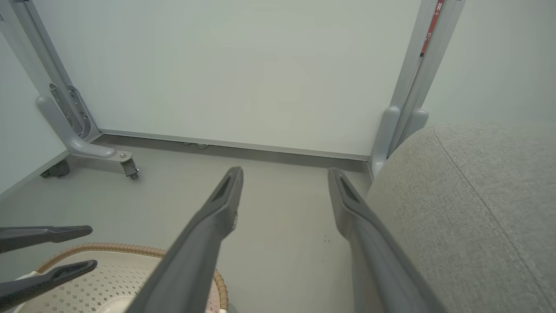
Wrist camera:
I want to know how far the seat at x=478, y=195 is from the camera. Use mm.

174

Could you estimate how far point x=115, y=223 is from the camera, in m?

0.529

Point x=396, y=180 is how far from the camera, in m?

0.275

